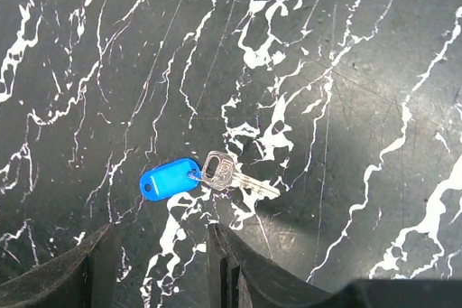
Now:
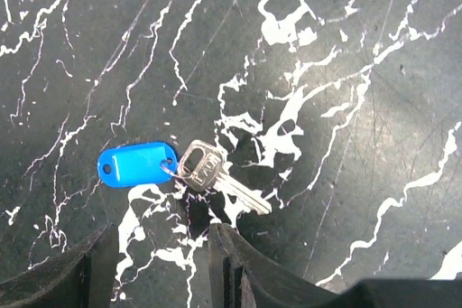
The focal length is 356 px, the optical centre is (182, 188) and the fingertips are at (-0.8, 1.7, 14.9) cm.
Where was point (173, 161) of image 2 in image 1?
[197, 171]
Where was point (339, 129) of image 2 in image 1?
[318, 120]
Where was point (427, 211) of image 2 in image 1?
[402, 170]
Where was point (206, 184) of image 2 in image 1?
[225, 184]
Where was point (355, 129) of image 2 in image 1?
[330, 117]
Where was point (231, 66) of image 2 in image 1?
[227, 90]
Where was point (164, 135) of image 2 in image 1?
[187, 153]
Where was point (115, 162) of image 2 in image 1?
[153, 180]
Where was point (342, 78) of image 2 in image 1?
[311, 81]
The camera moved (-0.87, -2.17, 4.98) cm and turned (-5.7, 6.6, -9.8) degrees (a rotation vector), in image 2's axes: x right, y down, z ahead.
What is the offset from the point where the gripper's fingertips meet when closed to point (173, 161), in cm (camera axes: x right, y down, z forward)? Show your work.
In image 1: (197, 171)
Lens distortion: small
Without the rotation = (197, 171) rotated by (5.7, -6.6, 9.8) degrees = (162, 135)
Shift in y = 135 - 161 = -26 px
Pixels from centre = 135 - 188 = -53 px
Depth = (focal length * move down - pixels from centre * move ahead) / shift = (356 * (-2.17) - (-53) * 4.98) / (-26) = (-772.52 - (-263.94)) / (-26) = -508.58 / (-26) = 19.6 cm
Right of the camera = (x - centre x) * depth / focal length = (173 - 182) * 19.6 / 356 = -0.5 cm
Down from the camera = (y - centre y) * depth / focal length = (161 - 188) * 19.6 / 356 = -1.5 cm
Offset = (right, down, depth) - fingertips = (-0.5, -1.5, 19.6) - (-0.8, 1.7, 14.9) = (0.3, -3.2, 4.7) cm
Between the fingers? no
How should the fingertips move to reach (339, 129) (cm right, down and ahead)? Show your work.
In image 1: (318, 120)
Lens distortion: small
Without the rotation = (318, 120) rotated by (5.7, -6.6, 9.8) degrees = (287, 107)
Shift in x = 287 - 339 = -52 px
Pixels from centre = 287 - 182 = 105 px
Depth = (focal length * move right - pixels from centre * move ahead) / shift = (356 * (-0.87) - 105 * 4.98) / (-52) = (-309.72 - 522.9) / (-52) = -832.62 / (-52) = 16.0 cm
Right of the camera = (x - centre x) * depth / focal length = (339 - 182) * 16.0 / 356 = 7.1 cm
Down from the camera = (y - centre y) * depth / focal length = (129 - 188) * 16.0 / 356 = -2.7 cm
Offset = (right, down, depth) - fingertips = (7.1, -2.7, 16.0) - (-0.8, 1.7, 14.9) = (7.9, -4.4, 1.1) cm
Between the fingers? no
